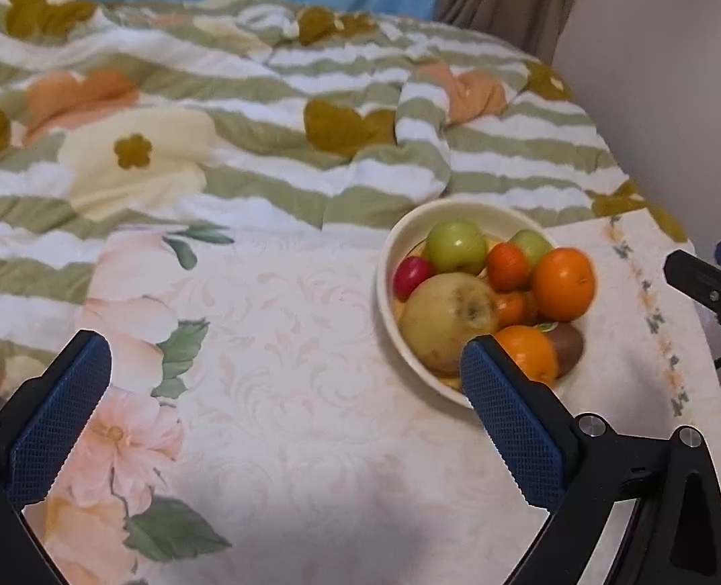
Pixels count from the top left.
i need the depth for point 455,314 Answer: That's 0.272 m.
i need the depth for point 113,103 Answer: That's 0.620 m.
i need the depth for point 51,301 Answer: That's 0.442 m.
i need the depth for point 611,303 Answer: That's 0.391 m.
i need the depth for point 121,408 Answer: That's 0.253 m.
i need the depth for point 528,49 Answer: That's 1.261 m.
